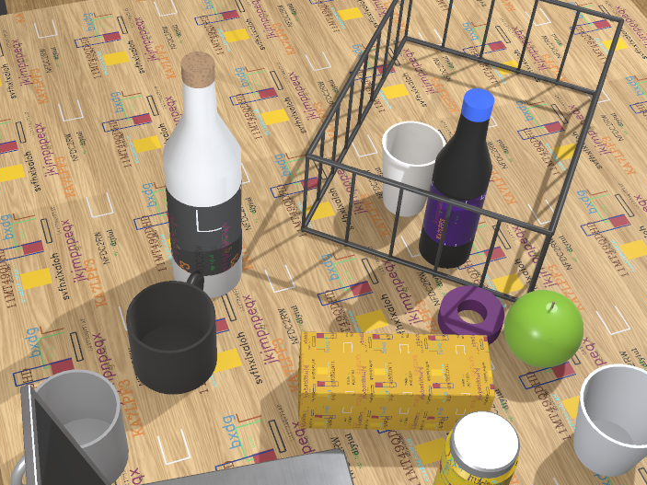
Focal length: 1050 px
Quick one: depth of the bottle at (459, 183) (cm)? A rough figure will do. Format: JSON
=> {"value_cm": 108}
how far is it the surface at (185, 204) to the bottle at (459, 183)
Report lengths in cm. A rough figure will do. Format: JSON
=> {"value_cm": 28}
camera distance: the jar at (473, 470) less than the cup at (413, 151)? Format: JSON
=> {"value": true}
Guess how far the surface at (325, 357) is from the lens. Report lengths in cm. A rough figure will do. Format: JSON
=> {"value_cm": 101}
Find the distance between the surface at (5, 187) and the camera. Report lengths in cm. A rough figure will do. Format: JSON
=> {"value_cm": 122}
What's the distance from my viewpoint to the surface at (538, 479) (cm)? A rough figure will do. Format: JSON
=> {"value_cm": 102}
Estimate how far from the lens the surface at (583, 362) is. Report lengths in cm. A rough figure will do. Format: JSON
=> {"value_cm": 111}
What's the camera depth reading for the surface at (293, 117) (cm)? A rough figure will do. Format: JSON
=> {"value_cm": 132}
